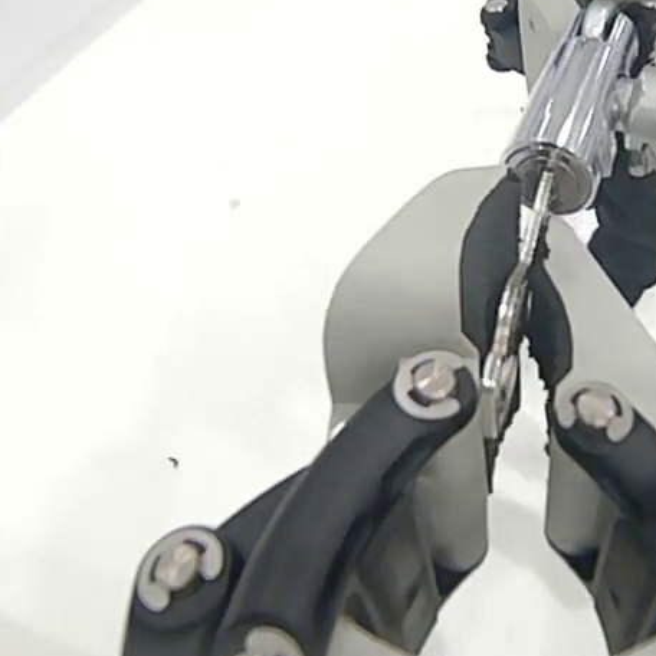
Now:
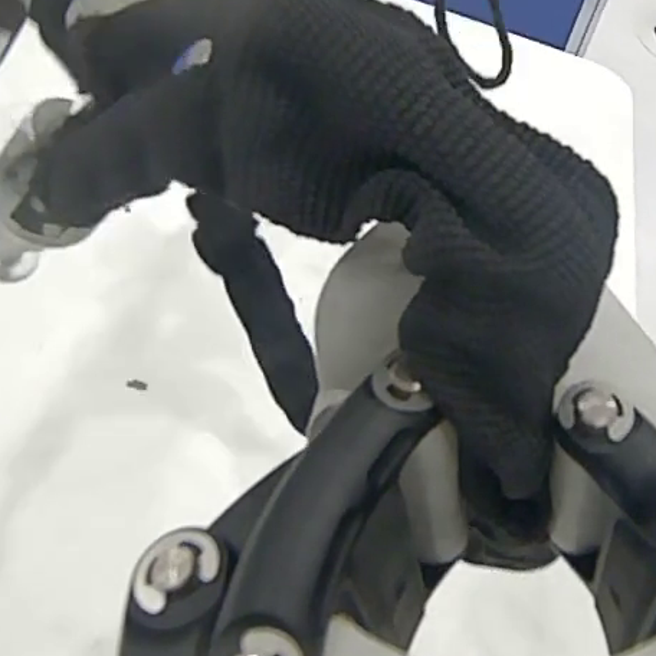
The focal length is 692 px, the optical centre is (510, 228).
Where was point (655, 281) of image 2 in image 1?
out of view
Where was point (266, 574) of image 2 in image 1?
on the gripper
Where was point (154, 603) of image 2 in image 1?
on the gripper
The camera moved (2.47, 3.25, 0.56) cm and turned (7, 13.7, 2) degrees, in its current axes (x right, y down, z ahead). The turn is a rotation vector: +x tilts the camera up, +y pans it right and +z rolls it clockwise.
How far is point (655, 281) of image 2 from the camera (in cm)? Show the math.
Same point in image 1: out of view, so can't triangulate
Depth by eye ≈ 146.9 cm
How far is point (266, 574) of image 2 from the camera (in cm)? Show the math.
Same point in image 1: it moves with the camera, so can't triangulate
Depth by eye ≈ 6.8 cm
